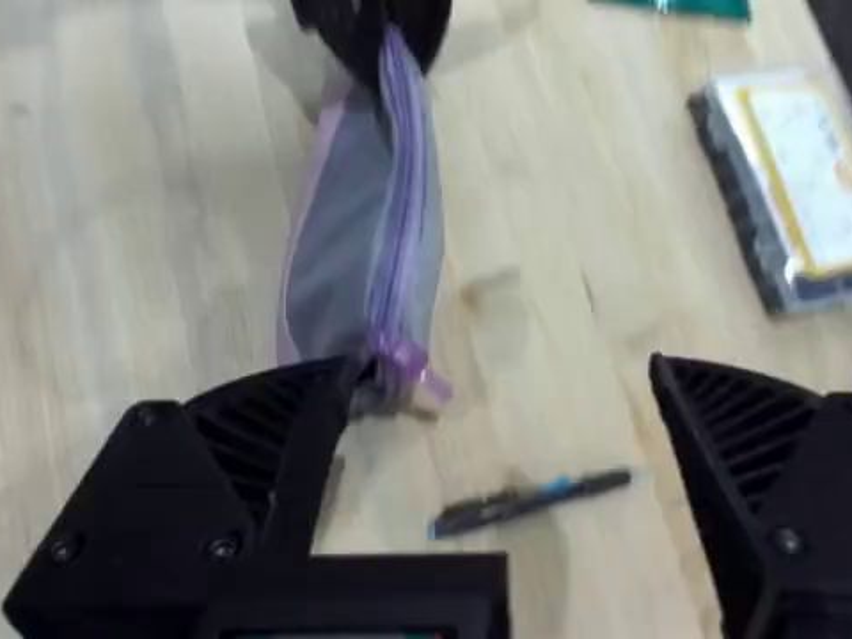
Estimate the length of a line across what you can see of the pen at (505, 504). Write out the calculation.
True size ≈ 13.2 cm
Edge pixels: (428, 527), (631, 469)
Size in pixels = √((631 − 428)² + (527 − 469)²) = 211 px
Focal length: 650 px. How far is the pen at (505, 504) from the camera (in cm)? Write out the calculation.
Distance from the camera = focal length × true size ÷ size in pixels = 650 × 13.2 ÷ 211 = 40.7 cm
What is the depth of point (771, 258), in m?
0.468
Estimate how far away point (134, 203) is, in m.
0.374
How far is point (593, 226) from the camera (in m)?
0.463
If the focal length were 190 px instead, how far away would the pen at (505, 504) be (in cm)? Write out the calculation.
Distance from the camera = focal length × true size ÷ size in pixels = 190 × 13.2 ÷ 211 = 11.9 cm
